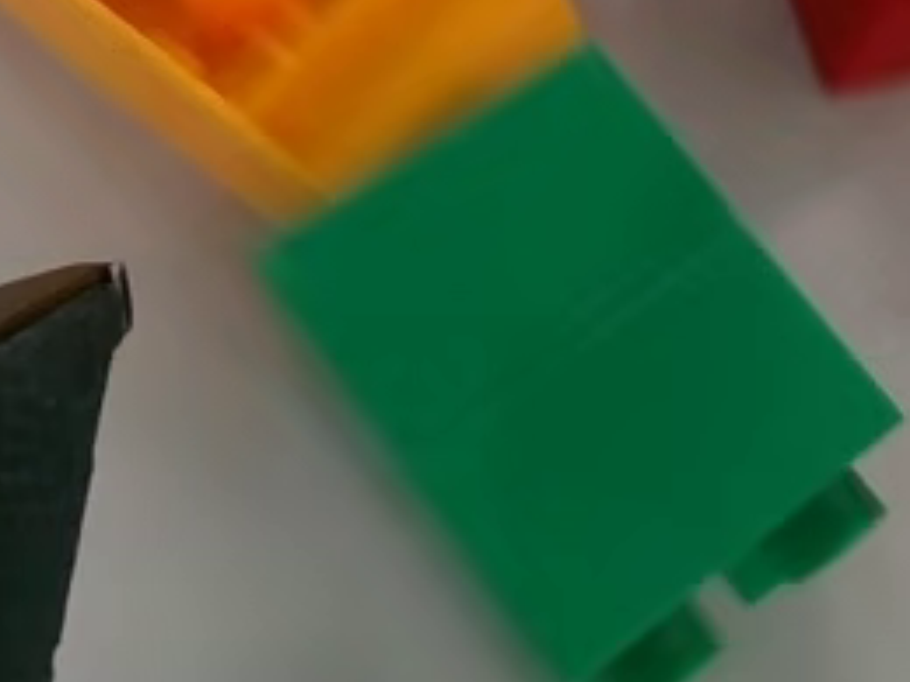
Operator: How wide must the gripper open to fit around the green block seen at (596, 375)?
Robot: 4.9 cm
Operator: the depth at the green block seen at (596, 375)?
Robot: 11.3 cm
